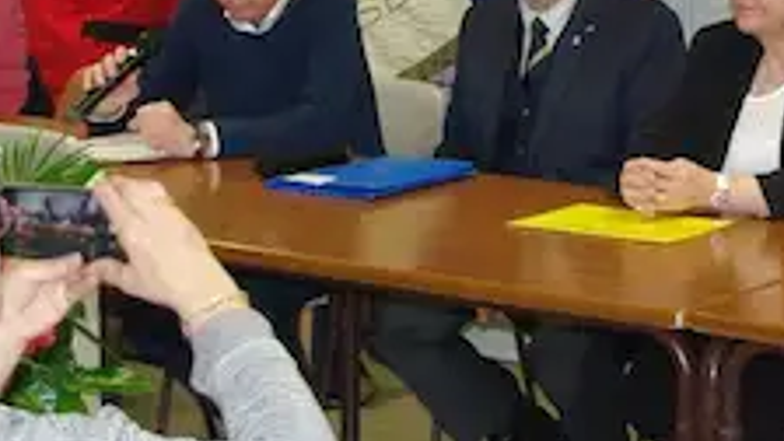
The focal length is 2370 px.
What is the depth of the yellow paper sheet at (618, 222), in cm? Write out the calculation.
Endpoints: (509, 225), (728, 221)
Physical size ~ 35.6 cm
Size in pixels = sqrt((728 - 509)**2 + (225 - 221)**2) = 219 px
Depth = focal length * physical size / size in pixels = 2370 * 35.6 / 219 = 385.3 cm
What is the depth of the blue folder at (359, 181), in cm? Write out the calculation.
Endpoints: (273, 188), (474, 165)
Physical size ~ 35.5 cm
Size in pixels = sqrt((474 - 273)**2 + (188 - 165)**2) = 202 px
Depth = focal length * physical size / size in pixels = 2370 * 35.5 / 202 = 416.5 cm
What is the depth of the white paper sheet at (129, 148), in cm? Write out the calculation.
Endpoints: (85, 153), (164, 153)
Physical size ~ 14.5 cm
Size in pixels = 164 - 85 = 79 px
Depth = focal length * physical size / size in pixels = 2370 * 14.5 / 79 = 435.0 cm
